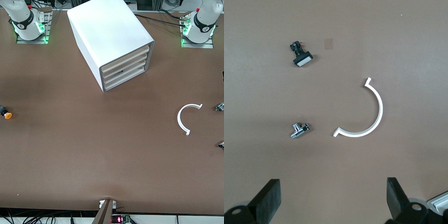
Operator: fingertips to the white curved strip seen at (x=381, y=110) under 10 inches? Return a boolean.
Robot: false
